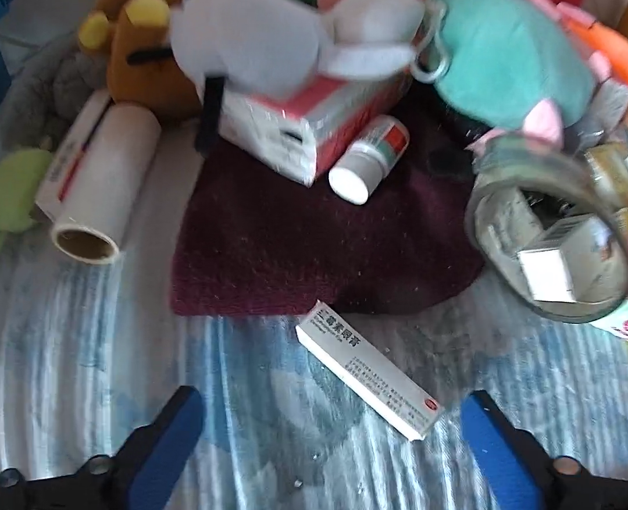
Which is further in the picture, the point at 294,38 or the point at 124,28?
the point at 124,28

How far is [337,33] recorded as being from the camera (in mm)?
161

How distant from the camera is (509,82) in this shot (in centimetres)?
16.1

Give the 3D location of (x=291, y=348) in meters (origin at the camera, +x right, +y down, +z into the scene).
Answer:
(-0.012, 0.047, 0.176)

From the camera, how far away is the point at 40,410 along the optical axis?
0.154 metres

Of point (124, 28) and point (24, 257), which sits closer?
point (124, 28)

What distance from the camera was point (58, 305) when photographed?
186mm

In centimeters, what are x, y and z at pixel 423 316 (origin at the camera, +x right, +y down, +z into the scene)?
(5.9, 3.2, 18.4)

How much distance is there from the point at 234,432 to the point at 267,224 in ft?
0.357

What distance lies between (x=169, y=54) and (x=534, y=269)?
0.845ft

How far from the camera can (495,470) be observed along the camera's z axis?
0.242 ft

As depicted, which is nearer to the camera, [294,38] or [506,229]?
[294,38]

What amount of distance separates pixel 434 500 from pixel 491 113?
0.710ft

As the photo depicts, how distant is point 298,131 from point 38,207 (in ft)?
0.649

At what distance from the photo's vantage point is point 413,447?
0.151 metres

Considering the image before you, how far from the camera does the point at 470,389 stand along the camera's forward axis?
164mm

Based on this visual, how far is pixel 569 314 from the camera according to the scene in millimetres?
164

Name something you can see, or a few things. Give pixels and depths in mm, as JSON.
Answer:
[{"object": "maroon cloth", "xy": [307, 250], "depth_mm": 185}, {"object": "long white medicine box", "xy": [369, 370], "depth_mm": 168}, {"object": "brown bear", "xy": [144, 17], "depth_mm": 172}, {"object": "paper roll", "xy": [106, 180], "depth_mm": 188}, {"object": "pill bottle", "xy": [371, 157], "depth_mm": 198}, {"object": "tape roll", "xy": [524, 160], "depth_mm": 159}]
